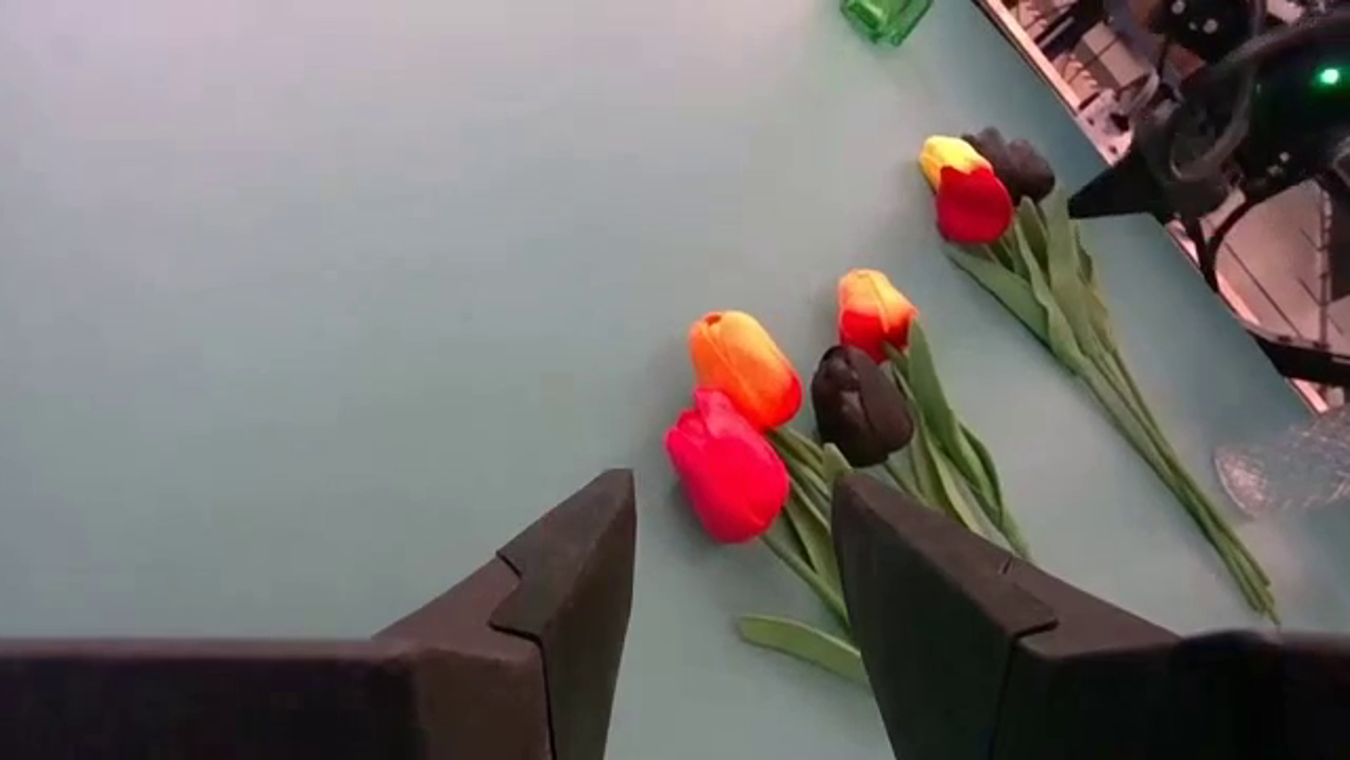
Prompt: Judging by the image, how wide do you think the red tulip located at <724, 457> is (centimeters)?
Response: 3.0 centimeters.

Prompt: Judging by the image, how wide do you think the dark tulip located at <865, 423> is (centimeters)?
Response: 4.2 centimeters.

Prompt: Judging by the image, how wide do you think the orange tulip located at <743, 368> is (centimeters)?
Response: 2.6 centimeters.

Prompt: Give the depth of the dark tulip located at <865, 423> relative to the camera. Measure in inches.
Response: 9.9 inches.

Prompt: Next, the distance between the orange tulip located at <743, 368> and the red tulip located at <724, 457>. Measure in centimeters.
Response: 3.3 centimeters.

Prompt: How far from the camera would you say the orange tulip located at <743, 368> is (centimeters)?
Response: 22.9 centimeters.

